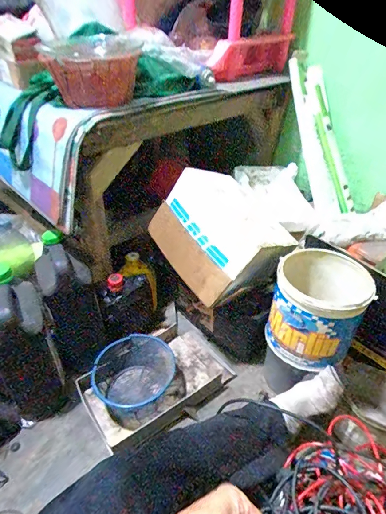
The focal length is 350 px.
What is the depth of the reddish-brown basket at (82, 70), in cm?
68.8
